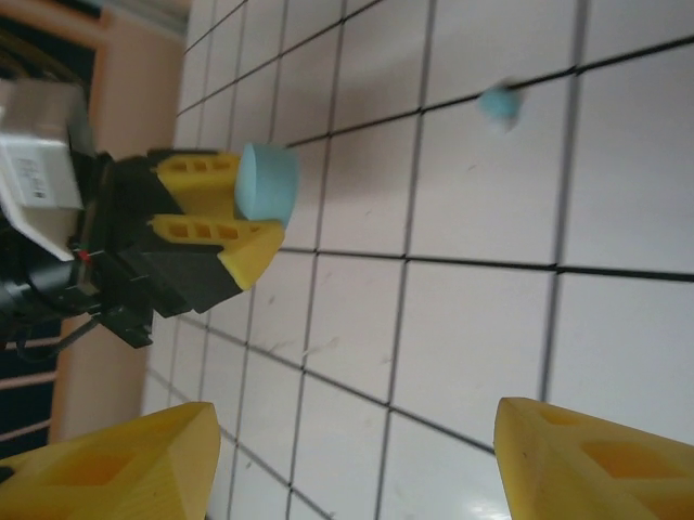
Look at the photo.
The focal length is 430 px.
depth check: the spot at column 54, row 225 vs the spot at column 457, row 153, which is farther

The spot at column 457, row 153.

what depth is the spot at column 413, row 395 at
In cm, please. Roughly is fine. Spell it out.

Twenty-seven centimetres.

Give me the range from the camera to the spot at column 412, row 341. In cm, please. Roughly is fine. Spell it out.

Twenty-eight centimetres.

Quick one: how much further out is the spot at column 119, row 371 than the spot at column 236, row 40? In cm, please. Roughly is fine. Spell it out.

Seventeen centimetres.

